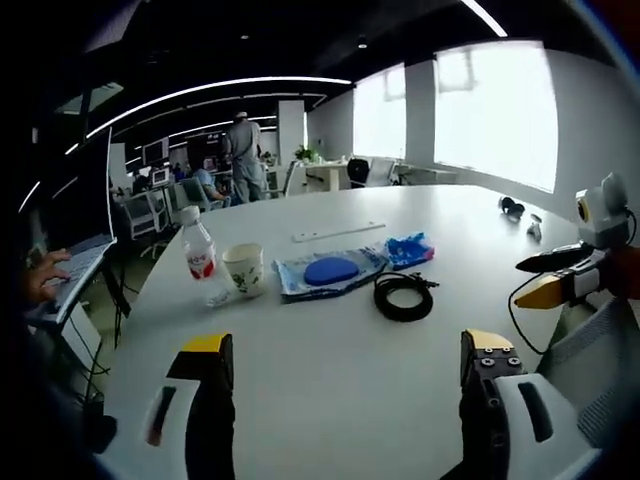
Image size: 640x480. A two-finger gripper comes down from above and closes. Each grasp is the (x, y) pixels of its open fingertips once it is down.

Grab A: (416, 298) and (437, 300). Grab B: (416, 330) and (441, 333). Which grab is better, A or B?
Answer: A

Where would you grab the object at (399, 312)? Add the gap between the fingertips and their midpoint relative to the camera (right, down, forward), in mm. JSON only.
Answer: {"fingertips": [[415, 299], [438, 303]], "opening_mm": 43, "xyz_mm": [150, 95, 336]}

